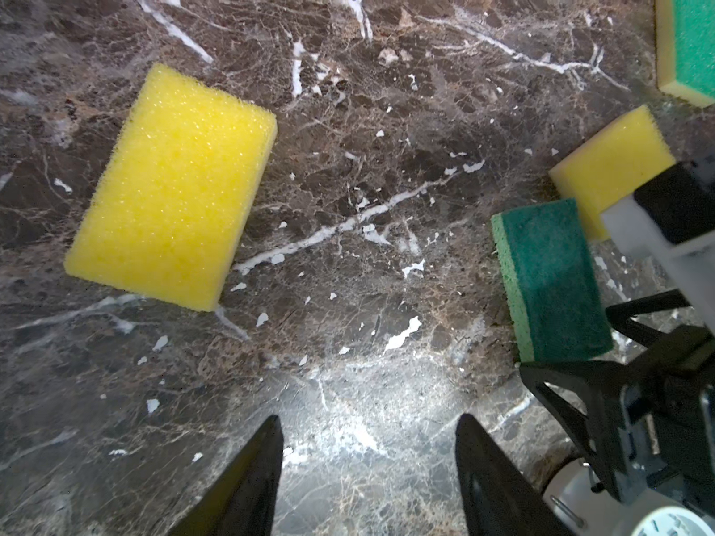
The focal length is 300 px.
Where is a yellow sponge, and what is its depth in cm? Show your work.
Location: (156, 240)
Edge pixels: (136, 292), (223, 92)
Span in the image = √((223 − 136)² + (292 − 92)²) = 218 px
Actual span ≈ 11.3 cm
Distance from the camera = focal length × actual span ÷ span in the image = 300 × 11.3 ÷ 218 = 15.6 cm
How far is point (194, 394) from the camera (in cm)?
17.2
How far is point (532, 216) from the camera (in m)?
0.225
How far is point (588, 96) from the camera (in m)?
0.285
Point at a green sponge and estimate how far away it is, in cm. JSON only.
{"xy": [546, 269], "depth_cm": 22.3}
